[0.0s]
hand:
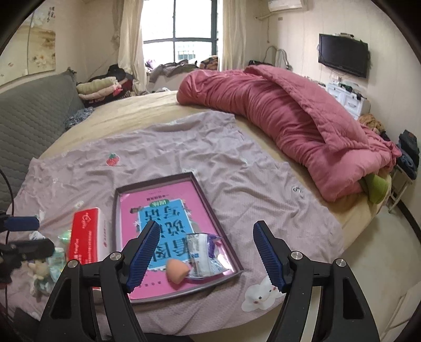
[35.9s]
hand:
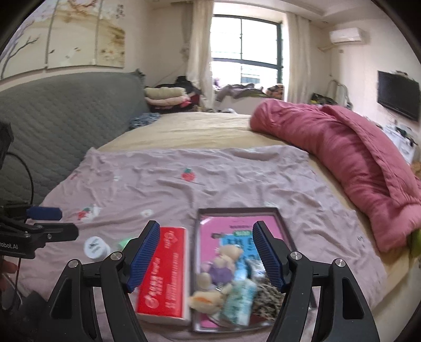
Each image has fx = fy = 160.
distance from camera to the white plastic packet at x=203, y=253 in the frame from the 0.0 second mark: 10 inches.
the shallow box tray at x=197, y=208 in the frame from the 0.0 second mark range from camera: 16 inches.
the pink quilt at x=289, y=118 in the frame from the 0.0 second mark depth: 21 inches.
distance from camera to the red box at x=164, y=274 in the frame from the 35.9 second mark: 9 inches.
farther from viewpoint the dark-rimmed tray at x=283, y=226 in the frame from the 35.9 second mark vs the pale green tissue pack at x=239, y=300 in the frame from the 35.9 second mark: The dark-rimmed tray.
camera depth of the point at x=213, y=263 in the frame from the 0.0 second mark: 10 inches.
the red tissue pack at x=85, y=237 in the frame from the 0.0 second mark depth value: 9 inches.
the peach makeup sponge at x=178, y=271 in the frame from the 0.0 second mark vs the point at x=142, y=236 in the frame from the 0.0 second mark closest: The point at x=142, y=236 in the frame from the 0.0 second mark.
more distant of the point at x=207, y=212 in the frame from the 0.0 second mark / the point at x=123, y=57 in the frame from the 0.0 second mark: The point at x=123, y=57 in the frame from the 0.0 second mark.
